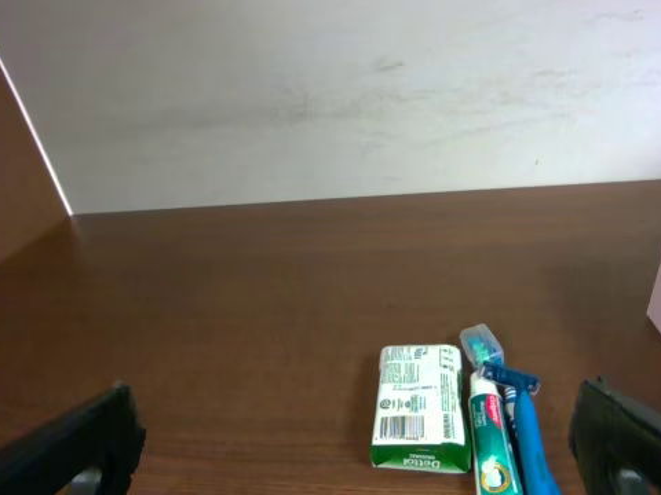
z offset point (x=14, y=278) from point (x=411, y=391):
0.28 metres
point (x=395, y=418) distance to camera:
0.26 metres
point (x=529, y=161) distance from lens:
0.57 metres
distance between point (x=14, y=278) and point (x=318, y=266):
0.38 metres
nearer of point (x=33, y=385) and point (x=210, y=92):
point (x=33, y=385)
